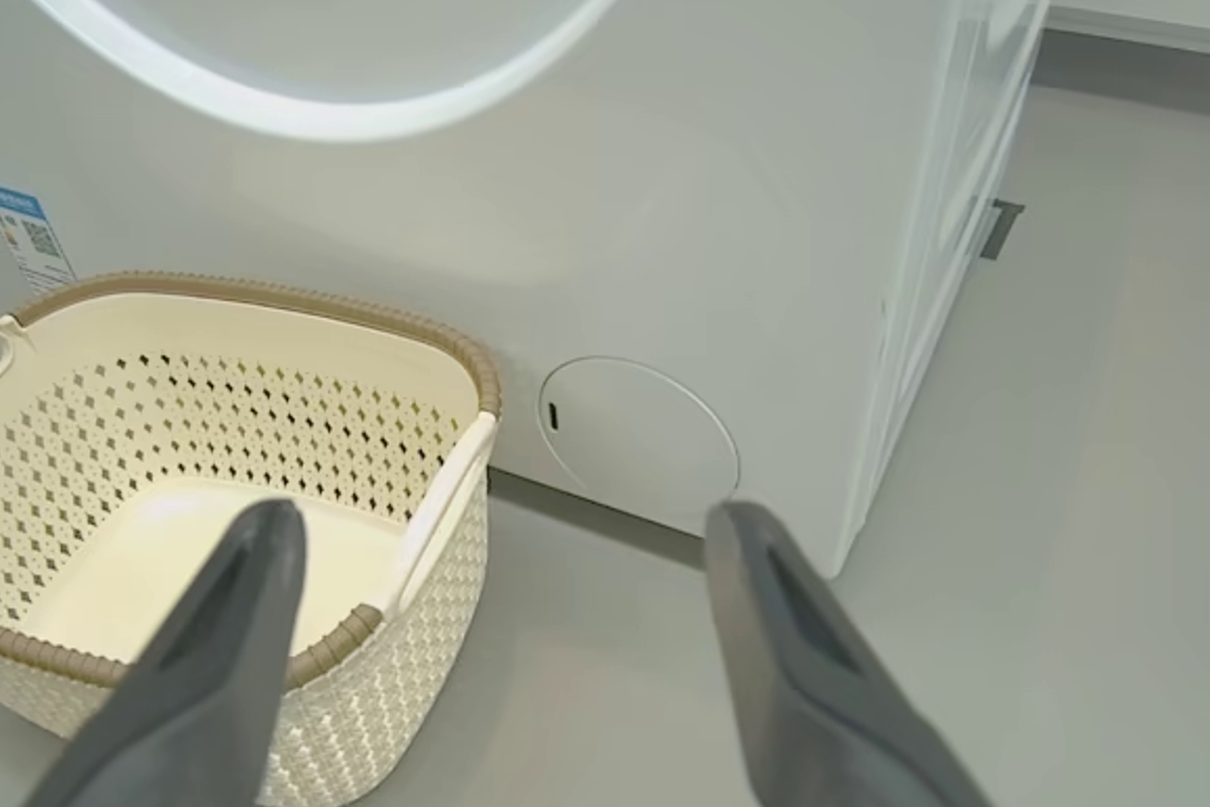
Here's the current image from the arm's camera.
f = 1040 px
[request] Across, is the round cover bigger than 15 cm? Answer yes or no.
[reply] no
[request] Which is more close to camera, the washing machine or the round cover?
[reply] The washing machine is nearer.
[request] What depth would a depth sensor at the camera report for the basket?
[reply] 42.4 cm.
